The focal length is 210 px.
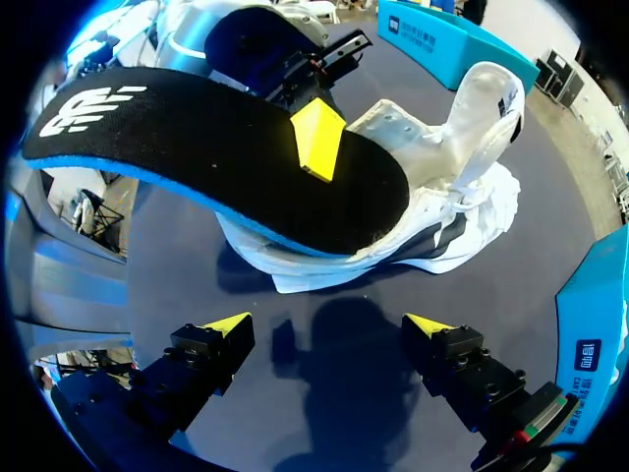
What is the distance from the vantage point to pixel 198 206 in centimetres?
23.5

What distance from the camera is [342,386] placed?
0.164 metres

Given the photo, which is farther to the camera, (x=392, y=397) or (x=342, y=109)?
(x=342, y=109)

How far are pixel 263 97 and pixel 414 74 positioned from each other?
357mm

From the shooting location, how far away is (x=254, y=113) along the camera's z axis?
76mm

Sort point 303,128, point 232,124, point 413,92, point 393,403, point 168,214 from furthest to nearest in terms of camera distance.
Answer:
1. point 413,92
2. point 168,214
3. point 393,403
4. point 303,128
5. point 232,124

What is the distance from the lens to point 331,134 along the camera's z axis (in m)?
0.094

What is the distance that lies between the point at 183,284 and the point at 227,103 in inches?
8.81

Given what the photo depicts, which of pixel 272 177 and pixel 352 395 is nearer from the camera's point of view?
pixel 272 177

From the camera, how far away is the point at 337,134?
3.78 inches

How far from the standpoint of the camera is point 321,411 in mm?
157

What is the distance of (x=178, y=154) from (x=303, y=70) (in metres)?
0.104

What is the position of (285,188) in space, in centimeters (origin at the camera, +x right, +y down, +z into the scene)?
(-1.8, -2.2, 8.2)

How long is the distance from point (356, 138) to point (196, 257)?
22.0cm

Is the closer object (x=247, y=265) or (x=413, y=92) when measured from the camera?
(x=247, y=265)

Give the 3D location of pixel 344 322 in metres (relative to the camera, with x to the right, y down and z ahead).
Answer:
(0.015, 0.075, 0.183)

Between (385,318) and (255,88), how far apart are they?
0.232 metres

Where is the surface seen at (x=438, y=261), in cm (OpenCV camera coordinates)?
(10.0, 1.7, 16.8)

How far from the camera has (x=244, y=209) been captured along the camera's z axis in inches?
2.70

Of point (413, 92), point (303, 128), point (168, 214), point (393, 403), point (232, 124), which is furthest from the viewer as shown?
point (413, 92)

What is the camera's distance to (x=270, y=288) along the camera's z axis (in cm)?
19.7

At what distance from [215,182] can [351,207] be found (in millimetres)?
66

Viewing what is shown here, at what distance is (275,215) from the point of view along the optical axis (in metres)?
0.078
